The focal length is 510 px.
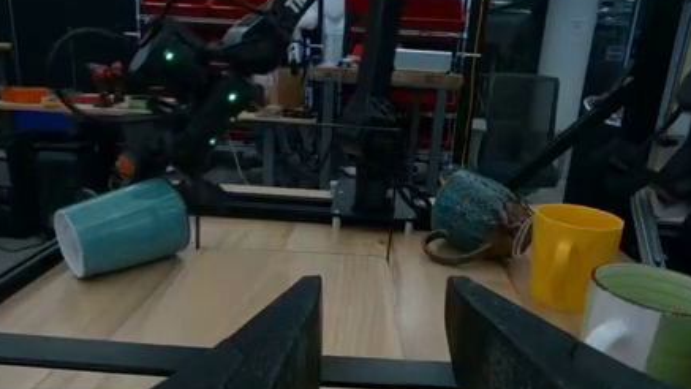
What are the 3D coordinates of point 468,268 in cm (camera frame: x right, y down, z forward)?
(15.0, 9.0, 62.1)

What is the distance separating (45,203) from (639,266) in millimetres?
3448

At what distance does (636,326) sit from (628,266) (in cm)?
7.7

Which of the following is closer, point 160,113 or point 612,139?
point 160,113

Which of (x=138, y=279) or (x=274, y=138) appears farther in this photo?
(x=274, y=138)

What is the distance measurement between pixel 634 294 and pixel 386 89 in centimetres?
42.7

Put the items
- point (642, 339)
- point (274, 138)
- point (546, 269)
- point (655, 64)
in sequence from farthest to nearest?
point (274, 138)
point (655, 64)
point (546, 269)
point (642, 339)

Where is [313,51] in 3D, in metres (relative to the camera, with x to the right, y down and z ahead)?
(-0.169, -0.758, 2.754)

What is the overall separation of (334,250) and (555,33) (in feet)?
13.800

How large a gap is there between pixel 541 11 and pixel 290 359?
15.368 ft

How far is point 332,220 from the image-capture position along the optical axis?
763 millimetres

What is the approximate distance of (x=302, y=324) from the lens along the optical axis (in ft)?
0.266

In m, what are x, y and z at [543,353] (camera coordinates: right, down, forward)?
(0.028, 0.022, 0.070)

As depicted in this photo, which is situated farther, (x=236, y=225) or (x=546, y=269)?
(x=236, y=225)

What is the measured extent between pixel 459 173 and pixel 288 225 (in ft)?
0.830

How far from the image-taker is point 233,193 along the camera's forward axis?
0.865 metres

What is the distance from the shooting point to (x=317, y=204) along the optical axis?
0.834 meters

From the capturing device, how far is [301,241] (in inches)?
26.30

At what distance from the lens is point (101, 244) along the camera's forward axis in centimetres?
52.8

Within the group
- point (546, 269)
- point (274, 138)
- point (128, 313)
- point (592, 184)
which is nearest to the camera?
point (128, 313)

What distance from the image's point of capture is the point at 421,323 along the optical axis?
0.484 m

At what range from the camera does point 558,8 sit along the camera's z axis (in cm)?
418.0

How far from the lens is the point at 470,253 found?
63.7 cm
